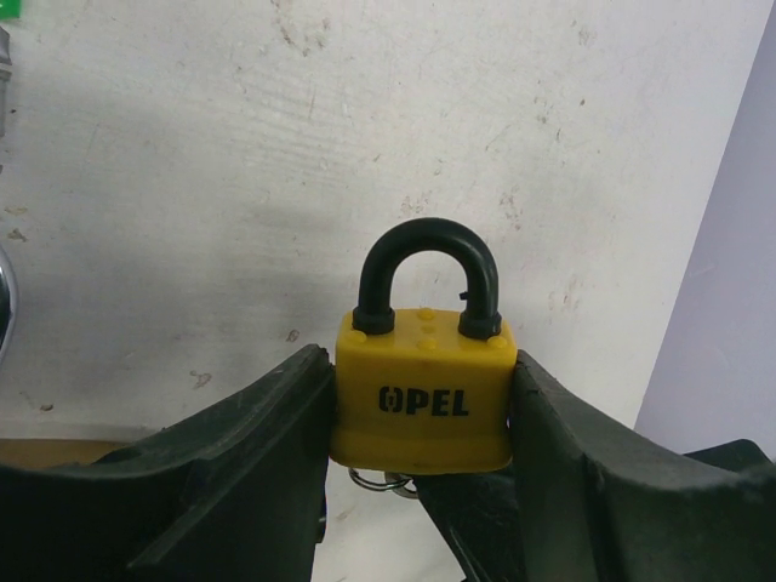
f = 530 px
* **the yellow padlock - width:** 0.04 m
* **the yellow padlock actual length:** 0.06 m
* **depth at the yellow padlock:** 0.12 m
